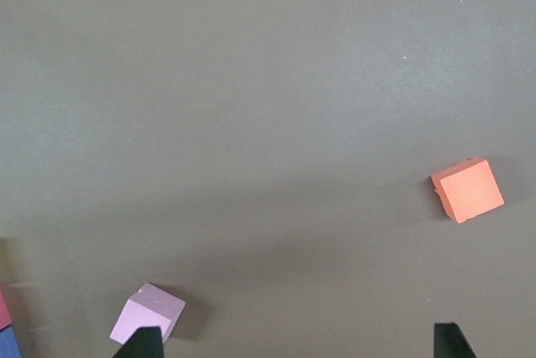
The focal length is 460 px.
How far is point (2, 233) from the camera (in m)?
0.641
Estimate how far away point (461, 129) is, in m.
0.609
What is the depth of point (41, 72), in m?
0.619
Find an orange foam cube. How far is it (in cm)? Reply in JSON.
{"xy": [466, 185], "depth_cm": 55.6}
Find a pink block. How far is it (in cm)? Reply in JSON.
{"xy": [151, 307], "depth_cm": 59.1}
